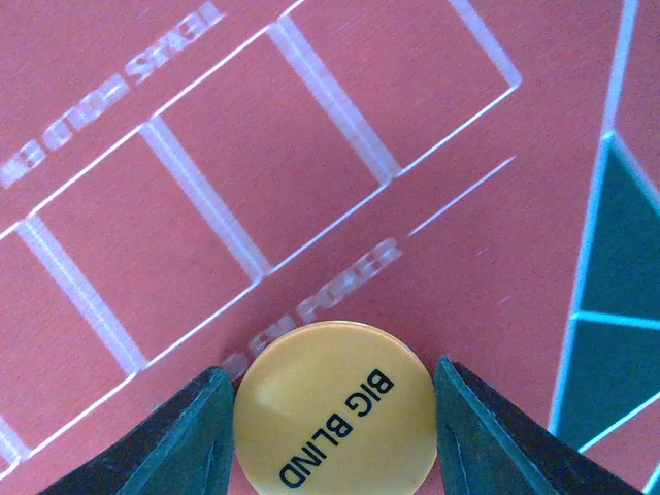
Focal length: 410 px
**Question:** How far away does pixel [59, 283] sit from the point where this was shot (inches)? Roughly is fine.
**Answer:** roughly 4in

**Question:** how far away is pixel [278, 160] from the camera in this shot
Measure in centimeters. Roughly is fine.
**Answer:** roughly 9cm

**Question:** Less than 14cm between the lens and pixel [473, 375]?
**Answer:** yes

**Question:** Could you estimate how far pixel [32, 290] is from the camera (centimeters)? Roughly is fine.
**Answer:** roughly 9cm

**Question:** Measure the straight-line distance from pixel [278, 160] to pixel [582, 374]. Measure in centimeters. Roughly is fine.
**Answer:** roughly 9cm

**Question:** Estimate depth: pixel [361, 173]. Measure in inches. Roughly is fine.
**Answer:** roughly 4in

